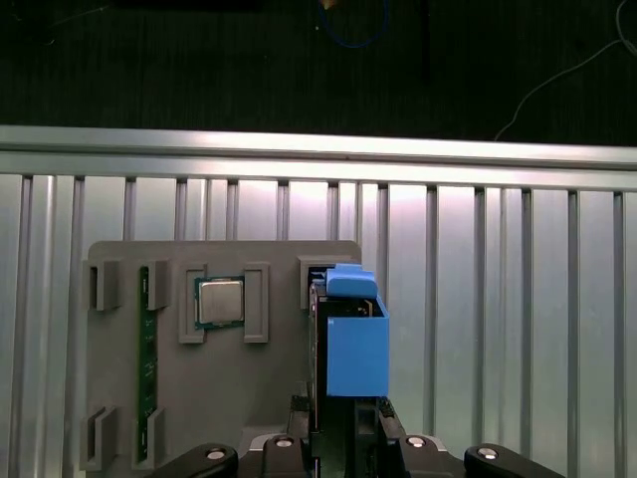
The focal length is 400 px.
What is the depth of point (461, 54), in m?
1.153
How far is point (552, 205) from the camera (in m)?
0.320
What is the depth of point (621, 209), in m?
0.325
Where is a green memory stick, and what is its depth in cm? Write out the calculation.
Pixel: (146, 363)
Edge pixels: (146, 457), (148, 270)
Size in pixels = sqrt((148 - 146)^2 + (457 - 270)^2) = 187 px
True size ≈ 13.1 cm
Depth = focal length * true size / size in pixels = 400 * 13.1 / 187 = 28.0 cm
